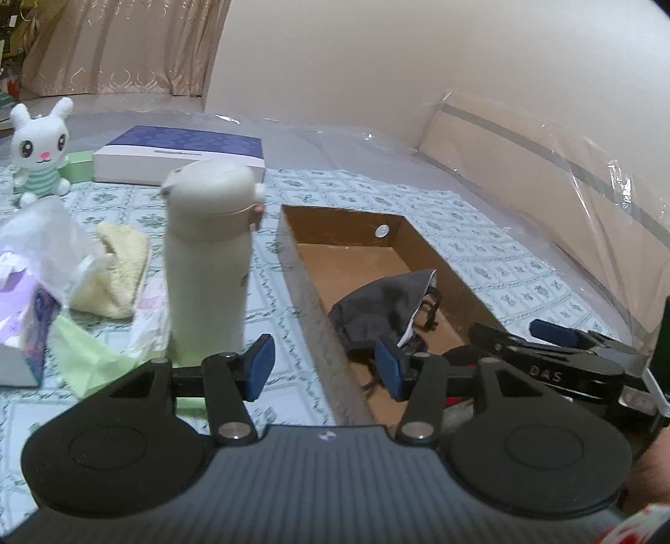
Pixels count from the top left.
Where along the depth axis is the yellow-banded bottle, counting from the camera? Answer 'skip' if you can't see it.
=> skip
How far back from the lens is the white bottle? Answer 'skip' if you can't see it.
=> around 18.8 cm
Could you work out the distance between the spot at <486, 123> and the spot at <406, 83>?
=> around 46.6 cm
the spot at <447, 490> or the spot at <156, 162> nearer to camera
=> the spot at <447, 490>
